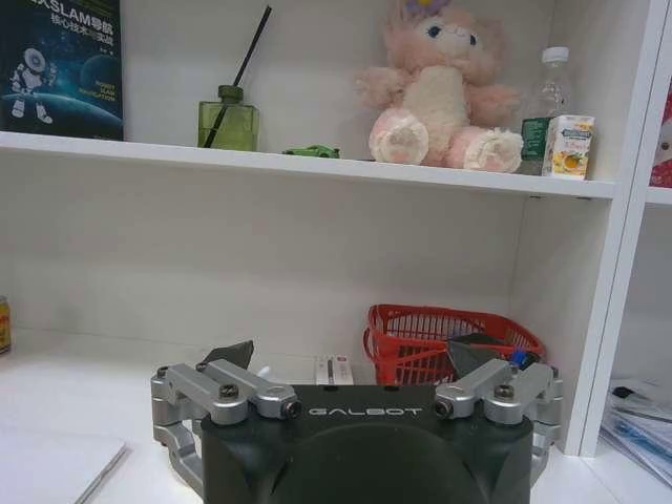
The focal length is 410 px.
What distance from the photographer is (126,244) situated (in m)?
0.749

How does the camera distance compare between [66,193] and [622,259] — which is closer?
[622,259]

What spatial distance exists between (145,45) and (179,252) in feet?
1.172

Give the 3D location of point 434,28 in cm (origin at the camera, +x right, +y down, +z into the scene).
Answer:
(15.0, -32.6, 58.7)

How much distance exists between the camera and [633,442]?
53.0 centimetres

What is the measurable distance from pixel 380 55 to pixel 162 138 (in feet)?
1.281

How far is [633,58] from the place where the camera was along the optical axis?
45.9 centimetres

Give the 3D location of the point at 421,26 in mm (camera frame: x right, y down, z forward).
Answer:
(134, -334, 595)

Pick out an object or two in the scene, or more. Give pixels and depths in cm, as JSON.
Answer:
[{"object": "red basket", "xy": [414, 343], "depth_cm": 55.9}]

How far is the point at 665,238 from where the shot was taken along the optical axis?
27.81 inches

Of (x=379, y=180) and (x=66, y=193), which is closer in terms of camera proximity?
(x=379, y=180)

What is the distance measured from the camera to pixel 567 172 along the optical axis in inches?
19.98

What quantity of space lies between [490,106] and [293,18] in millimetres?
353

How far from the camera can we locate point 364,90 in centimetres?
58.6

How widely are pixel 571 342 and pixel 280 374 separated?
1.429 feet

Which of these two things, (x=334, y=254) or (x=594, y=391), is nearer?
(x=594, y=391)

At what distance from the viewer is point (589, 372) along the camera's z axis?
50.4cm

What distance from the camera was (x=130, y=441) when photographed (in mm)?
479
